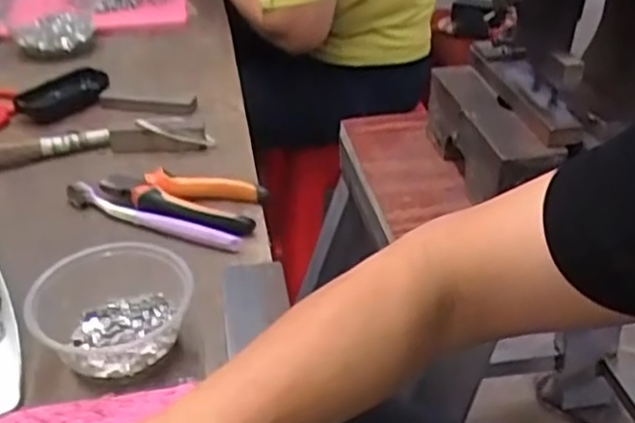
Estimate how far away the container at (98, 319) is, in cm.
47.0
